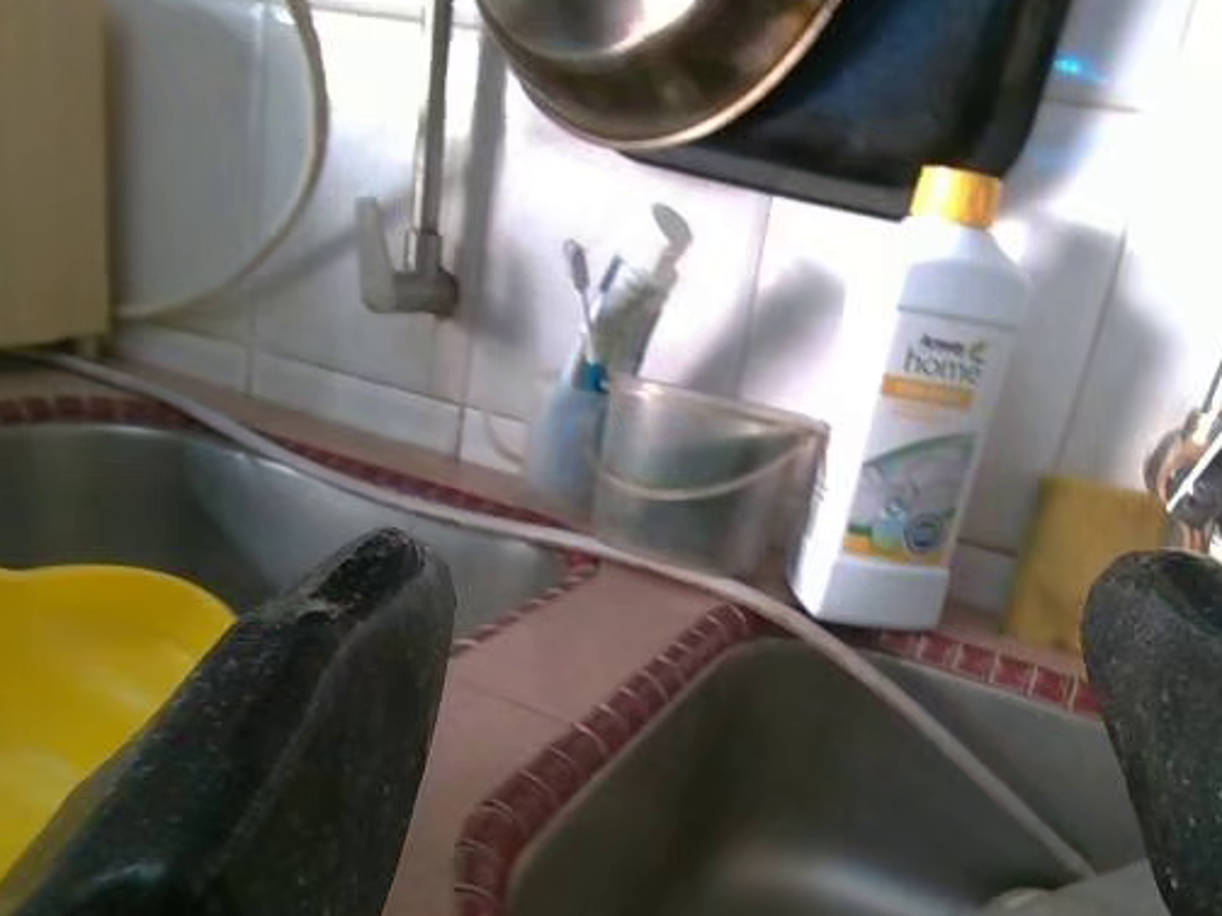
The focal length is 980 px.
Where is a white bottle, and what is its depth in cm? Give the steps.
Position in the image: (926, 334)
Opposite edges: (848, 624), (972, 174)
Apparent size = √((972 − 848)² + (624 − 174)²) = 467 px
True size ≈ 22.3 cm
Depth = focal length × true size ÷ apparent size = 980 × 22.3 ÷ 467 = 46.8 cm
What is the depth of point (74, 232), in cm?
68.4
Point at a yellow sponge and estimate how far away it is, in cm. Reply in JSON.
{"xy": [1089, 523], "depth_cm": 50.0}
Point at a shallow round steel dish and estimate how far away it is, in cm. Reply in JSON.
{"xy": [647, 54], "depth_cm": 48.7}
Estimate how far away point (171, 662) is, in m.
0.220
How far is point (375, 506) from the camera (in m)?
0.594
